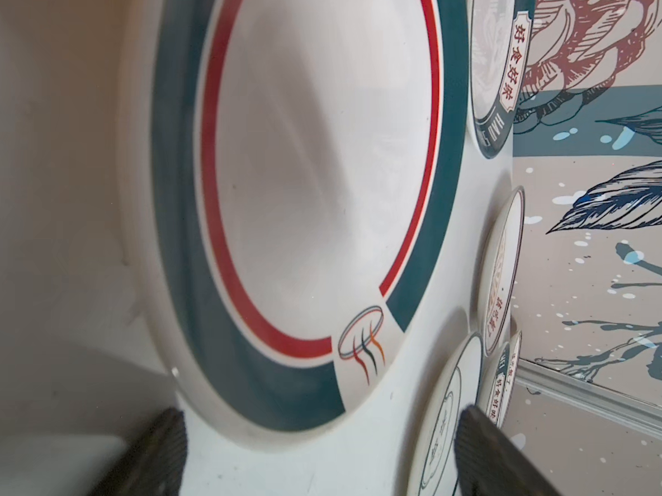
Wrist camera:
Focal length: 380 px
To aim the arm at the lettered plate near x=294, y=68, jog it 0.2 in to the left and 2.8 in up.
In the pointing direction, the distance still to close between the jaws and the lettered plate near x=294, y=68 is 2.2 in.
